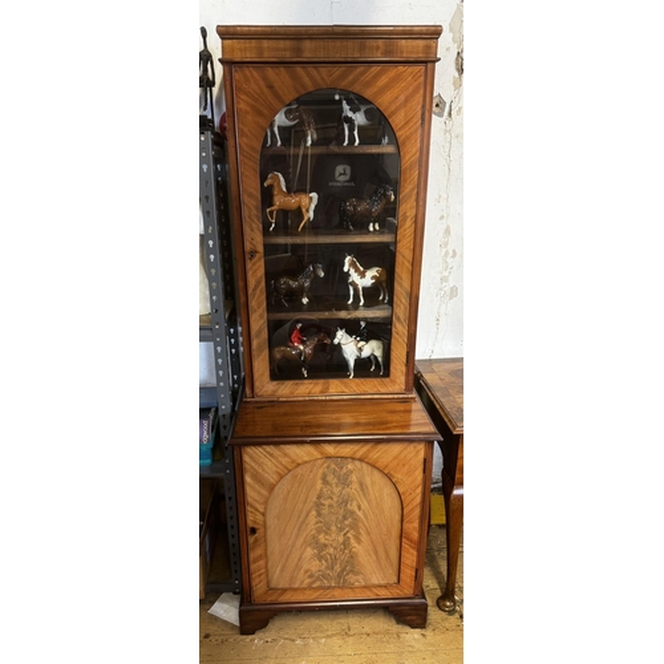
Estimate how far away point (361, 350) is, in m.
1.284
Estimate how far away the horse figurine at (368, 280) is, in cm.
123.8
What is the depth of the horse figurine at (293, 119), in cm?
111.5
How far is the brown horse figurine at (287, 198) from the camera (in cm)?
117.1
